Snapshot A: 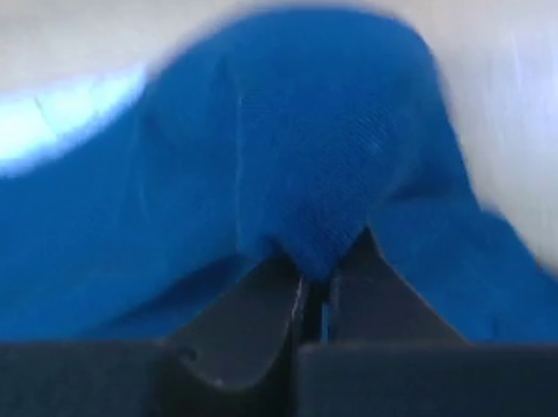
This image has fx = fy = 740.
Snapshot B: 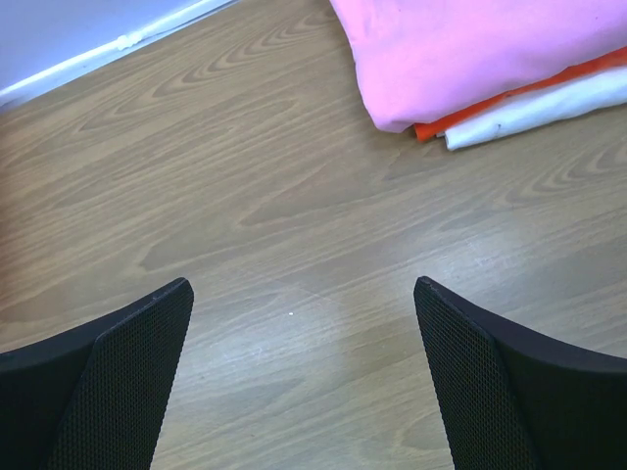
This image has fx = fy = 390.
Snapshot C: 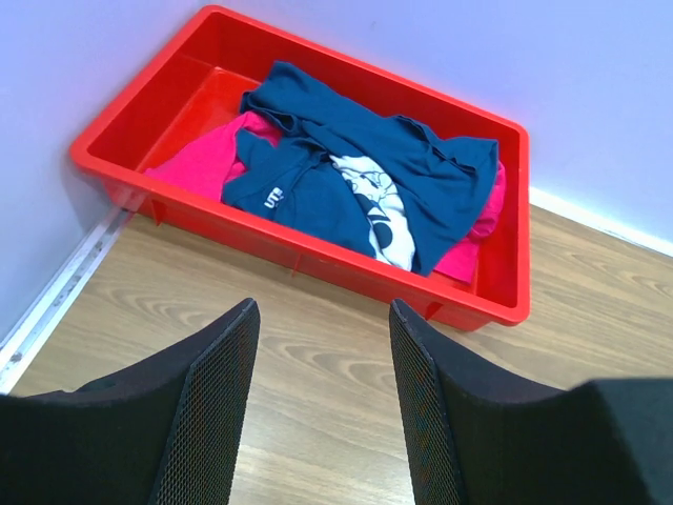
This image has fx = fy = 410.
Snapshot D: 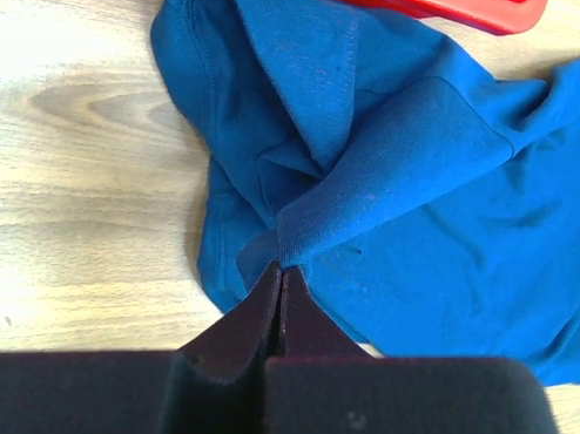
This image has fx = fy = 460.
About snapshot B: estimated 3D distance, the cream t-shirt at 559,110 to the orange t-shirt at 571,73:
2.6 centimetres
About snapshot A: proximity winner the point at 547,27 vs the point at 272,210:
the point at 272,210
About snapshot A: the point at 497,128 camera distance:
25.7 centimetres
